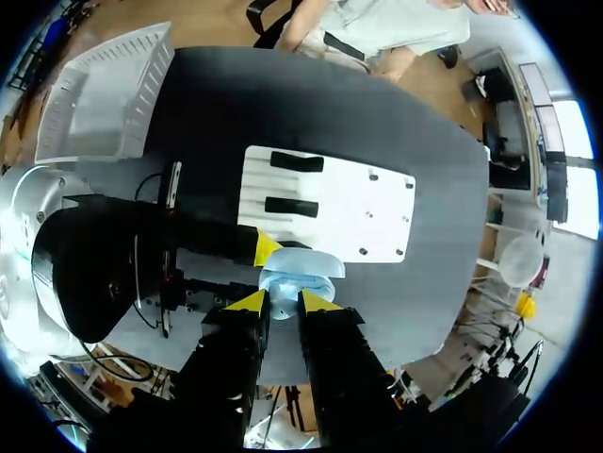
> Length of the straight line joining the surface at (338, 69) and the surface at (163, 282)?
About 39.2 centimetres
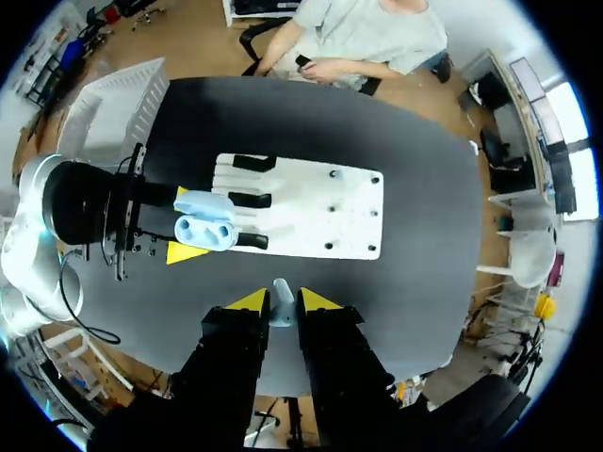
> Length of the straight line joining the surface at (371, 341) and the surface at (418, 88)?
About 192.4 centimetres
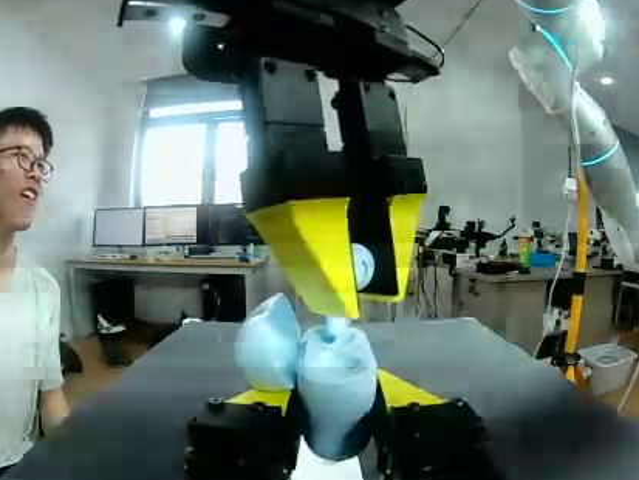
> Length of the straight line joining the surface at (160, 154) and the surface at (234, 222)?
About 125.6 centimetres
